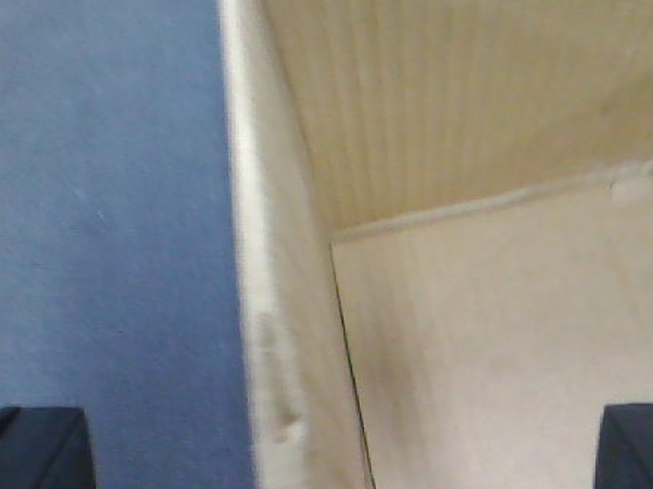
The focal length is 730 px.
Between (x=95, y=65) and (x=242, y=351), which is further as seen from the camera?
(x=95, y=65)

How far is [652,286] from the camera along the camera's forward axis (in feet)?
1.057

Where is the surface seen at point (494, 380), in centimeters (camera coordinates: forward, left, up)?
(30.4, -7.0, -5.7)

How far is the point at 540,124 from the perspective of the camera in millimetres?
304

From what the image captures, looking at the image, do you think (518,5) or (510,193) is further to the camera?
(510,193)

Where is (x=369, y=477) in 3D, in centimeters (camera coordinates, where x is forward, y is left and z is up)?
(29.1, -1.7, -9.3)

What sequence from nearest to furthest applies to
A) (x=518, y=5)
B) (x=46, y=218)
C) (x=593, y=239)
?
(x=518, y=5) → (x=593, y=239) → (x=46, y=218)

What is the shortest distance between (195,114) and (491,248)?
0.199 m

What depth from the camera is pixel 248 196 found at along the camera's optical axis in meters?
0.126

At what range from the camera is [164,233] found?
1.298 feet

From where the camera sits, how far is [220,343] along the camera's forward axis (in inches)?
14.32

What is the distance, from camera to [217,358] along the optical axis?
36.0 cm

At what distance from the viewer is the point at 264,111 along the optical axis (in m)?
0.161

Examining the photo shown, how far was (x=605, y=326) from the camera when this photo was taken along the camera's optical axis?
314mm

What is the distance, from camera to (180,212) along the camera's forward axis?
40.1cm

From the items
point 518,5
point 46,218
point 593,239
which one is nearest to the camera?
point 518,5

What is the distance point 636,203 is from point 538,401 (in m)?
0.110

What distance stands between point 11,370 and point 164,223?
0.106 meters

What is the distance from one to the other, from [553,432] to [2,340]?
271 millimetres

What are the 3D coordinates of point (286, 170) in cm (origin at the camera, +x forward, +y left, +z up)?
(18.5, 1.0, 1.9)

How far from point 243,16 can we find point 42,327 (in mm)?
261

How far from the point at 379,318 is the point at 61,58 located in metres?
0.276

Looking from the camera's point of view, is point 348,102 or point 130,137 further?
point 130,137
